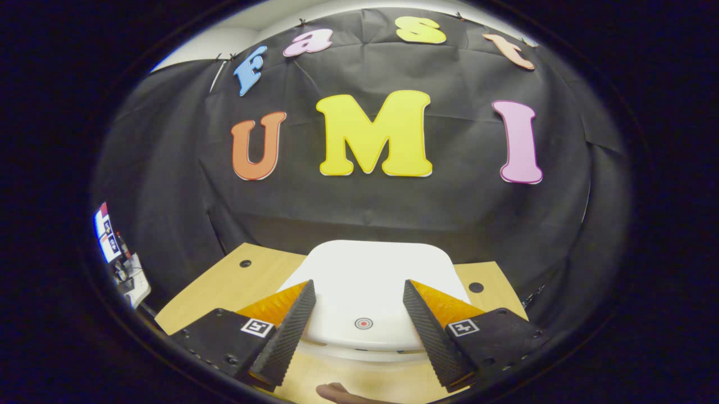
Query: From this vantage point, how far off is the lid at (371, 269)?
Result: 20.8 centimeters
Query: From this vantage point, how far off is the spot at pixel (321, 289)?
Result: 17.0 centimeters
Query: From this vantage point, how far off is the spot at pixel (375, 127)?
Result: 48.1 centimeters
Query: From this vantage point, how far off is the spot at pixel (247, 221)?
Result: 71.2 centimeters
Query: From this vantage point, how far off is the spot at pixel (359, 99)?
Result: 46.1 centimeters
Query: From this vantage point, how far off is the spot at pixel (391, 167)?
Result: 51.3 centimeters
